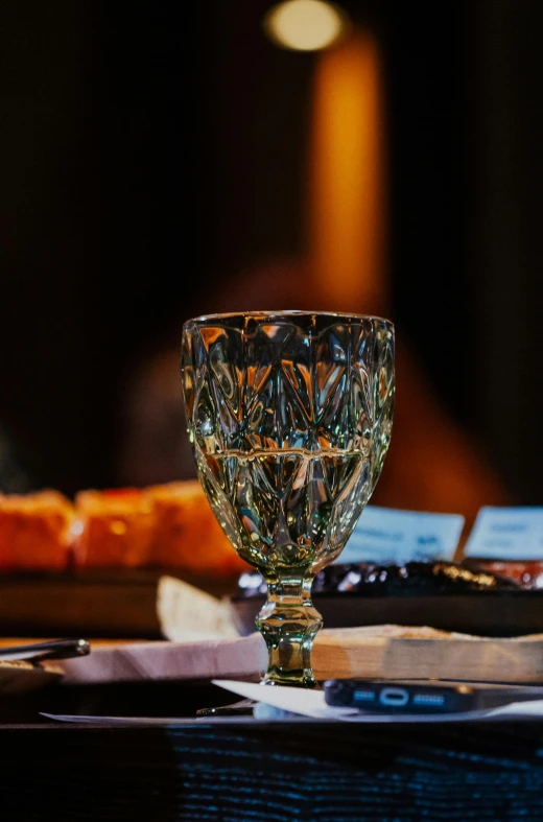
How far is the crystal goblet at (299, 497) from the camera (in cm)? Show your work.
Endpoints: (292, 310), (292, 686)
Physical size ~ 16.7 cm
Size in the image = 686 - 310 = 376 px
Focal length ~ 2690 px
Depth = focal length * physical size / size in the image = 2690 * 16.7 / 376 = 119.5 cm
